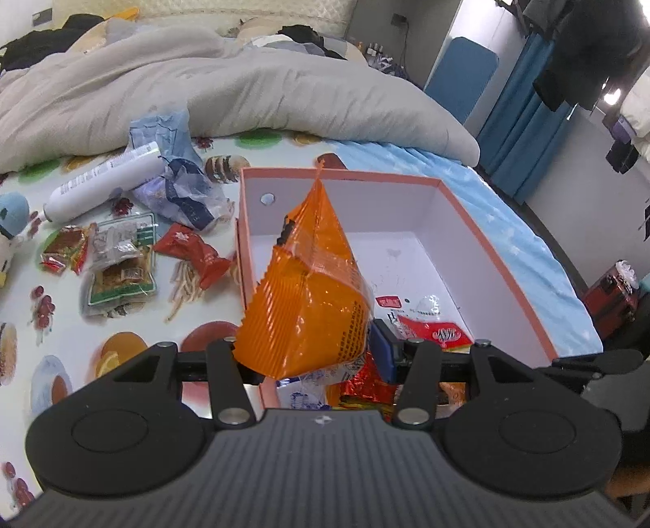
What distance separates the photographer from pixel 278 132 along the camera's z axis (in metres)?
0.655

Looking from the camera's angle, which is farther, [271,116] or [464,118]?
[464,118]

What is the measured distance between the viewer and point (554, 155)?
163.2cm

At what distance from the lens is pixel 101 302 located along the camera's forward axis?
0.297m

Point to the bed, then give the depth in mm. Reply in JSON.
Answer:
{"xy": [524, 227], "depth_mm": 672}

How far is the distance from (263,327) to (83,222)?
17.92 inches

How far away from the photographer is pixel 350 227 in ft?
1.573

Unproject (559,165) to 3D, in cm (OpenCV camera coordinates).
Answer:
(167.5, -63.9, 162.5)

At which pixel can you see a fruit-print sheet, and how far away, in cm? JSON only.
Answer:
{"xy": [81, 325], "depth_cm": 27.5}

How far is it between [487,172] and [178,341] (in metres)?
2.412

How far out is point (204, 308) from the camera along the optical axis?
0.345 meters

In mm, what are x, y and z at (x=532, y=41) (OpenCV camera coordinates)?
(1456, -1497, 1337)

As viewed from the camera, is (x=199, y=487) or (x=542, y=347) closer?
(x=199, y=487)

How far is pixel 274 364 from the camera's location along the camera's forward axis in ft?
0.303

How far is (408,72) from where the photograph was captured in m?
1.664

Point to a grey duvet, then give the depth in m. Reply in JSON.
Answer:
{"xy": [243, 85], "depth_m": 0.551}

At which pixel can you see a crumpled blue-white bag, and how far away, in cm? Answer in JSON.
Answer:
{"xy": [178, 187], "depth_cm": 40.0}

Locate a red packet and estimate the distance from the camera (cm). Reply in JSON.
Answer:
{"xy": [190, 252], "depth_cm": 36.1}

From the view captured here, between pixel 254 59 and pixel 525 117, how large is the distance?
76.88 inches

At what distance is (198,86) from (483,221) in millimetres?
671

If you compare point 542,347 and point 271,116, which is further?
point 271,116

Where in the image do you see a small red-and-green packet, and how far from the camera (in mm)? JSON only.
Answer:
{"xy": [65, 247], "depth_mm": 328}

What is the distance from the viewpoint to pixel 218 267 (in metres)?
0.344
